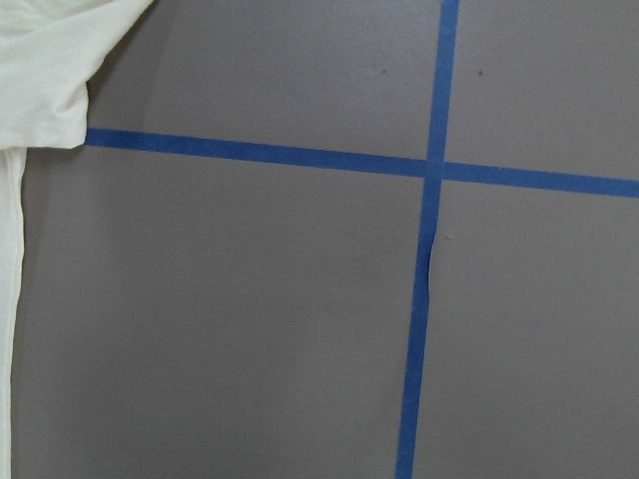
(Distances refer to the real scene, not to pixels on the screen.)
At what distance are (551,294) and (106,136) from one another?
265 millimetres

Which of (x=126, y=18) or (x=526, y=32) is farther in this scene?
(x=526, y=32)

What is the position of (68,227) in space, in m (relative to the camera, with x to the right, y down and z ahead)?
(-0.137, -0.006, 0.251)

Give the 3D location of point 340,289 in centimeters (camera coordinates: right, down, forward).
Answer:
(1.1, 2.9, 25.9)

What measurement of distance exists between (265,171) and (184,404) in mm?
137

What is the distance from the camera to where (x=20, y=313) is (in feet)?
0.817

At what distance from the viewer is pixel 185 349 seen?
0.254m

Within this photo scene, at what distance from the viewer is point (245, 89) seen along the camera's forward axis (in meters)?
0.255

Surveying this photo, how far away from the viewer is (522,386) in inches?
10.41

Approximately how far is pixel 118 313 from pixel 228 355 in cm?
6.4

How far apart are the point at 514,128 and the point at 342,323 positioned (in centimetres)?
14.8

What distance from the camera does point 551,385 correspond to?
10.44 inches

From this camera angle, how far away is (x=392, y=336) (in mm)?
261

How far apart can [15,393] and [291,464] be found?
0.155m

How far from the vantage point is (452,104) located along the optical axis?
0.261 metres

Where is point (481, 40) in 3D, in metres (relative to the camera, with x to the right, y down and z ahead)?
(0.091, -0.112, 0.261)

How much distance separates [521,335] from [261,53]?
217mm

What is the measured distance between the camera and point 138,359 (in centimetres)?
25.3

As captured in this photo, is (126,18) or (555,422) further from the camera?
(555,422)

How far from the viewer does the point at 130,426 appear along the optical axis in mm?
253
